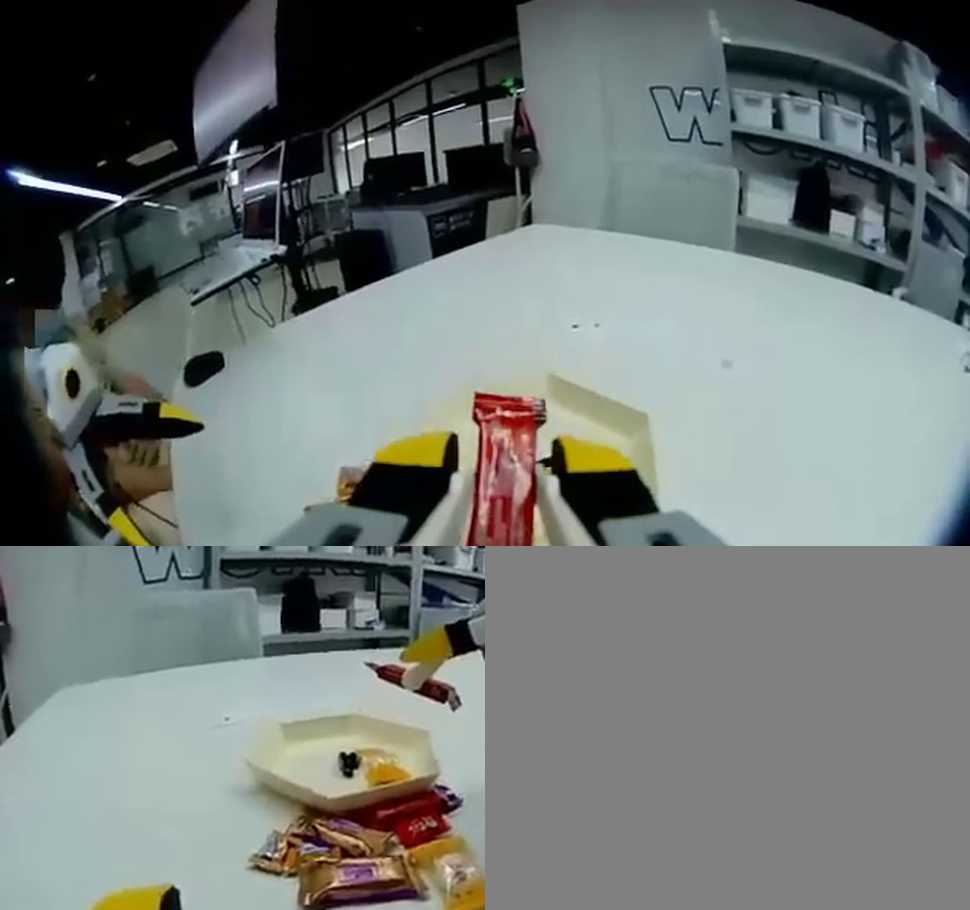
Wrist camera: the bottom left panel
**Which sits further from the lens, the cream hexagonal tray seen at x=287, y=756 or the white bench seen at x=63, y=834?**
The cream hexagonal tray

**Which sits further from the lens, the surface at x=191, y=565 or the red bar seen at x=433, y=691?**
The surface at x=191, y=565

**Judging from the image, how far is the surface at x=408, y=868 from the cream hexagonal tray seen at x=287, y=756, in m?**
0.238 m

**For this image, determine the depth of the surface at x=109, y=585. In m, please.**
2.392 m

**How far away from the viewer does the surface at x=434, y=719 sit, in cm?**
52.7 cm

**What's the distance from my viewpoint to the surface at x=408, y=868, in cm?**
22.2 cm

